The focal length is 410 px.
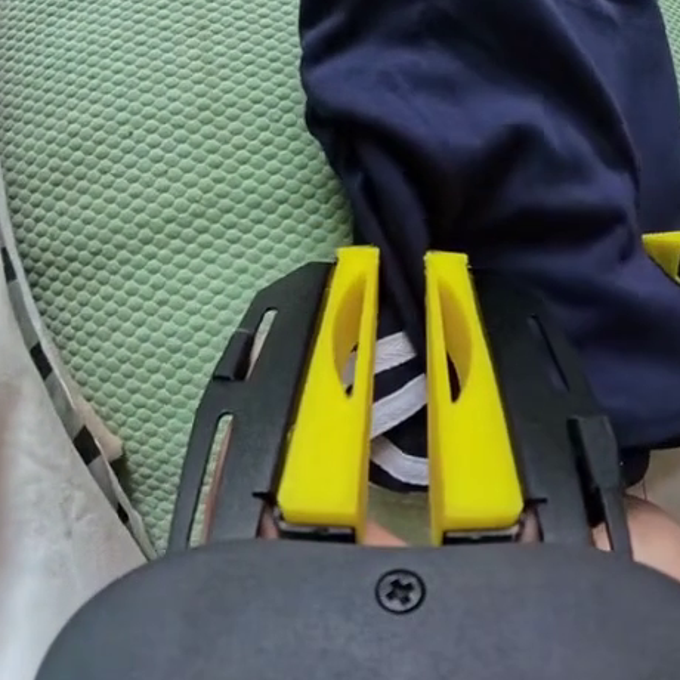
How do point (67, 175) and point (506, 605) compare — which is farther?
point (67, 175)

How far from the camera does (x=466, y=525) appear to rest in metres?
0.067

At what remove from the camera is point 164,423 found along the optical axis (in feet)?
0.728

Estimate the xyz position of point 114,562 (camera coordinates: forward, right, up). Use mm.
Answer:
(166, -106, -104)

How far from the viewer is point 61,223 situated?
20.1 cm

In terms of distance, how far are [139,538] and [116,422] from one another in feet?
0.214

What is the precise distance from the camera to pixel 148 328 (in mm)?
215

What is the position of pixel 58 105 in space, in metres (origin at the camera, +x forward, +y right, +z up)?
(0.190, -0.173, 0.126)

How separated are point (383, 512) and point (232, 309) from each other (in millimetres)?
133

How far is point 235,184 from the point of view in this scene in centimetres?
21.0

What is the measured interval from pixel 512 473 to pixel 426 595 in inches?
1.16

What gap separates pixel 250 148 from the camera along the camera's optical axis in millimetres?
209

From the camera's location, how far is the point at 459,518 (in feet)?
0.220

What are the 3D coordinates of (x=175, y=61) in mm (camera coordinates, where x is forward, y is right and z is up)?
(197, -103, 155)

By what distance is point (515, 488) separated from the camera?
0.224ft

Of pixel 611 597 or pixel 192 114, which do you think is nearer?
pixel 611 597

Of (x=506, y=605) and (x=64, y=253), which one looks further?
(x=64, y=253)

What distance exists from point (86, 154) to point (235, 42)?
0.353ft

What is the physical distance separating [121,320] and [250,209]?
93 mm

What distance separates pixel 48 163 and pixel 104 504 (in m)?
0.182

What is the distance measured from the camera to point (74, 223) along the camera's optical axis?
0.202m
